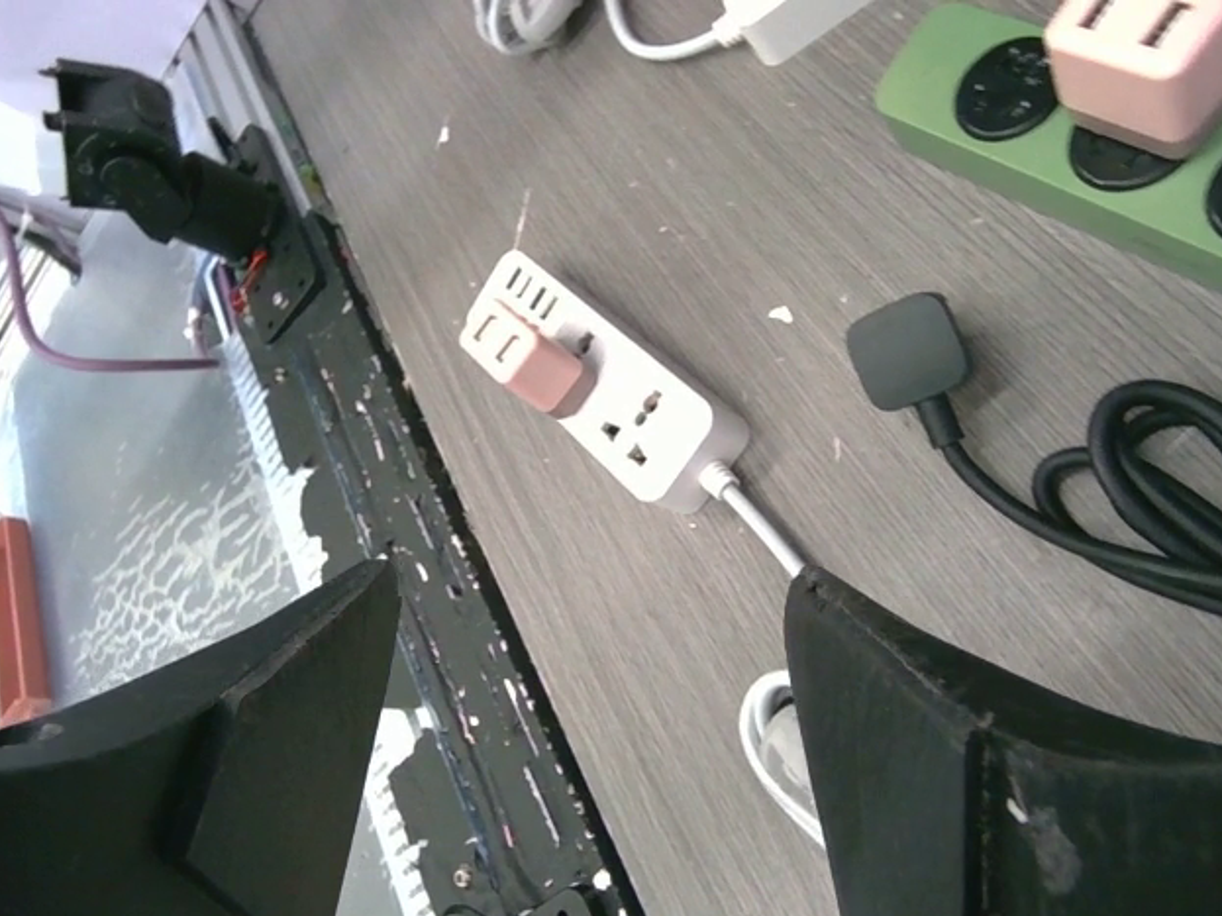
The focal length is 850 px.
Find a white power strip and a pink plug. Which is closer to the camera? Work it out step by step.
White power strip: pixel (638, 412), depth ~ 35.5 cm
Pink plug: pixel (1146, 53), depth ~ 21.6 cm
Depths: 21.6 < 35.5
Answer: pink plug
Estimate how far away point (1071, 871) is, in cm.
5.9
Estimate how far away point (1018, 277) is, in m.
0.30
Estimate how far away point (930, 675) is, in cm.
9.2
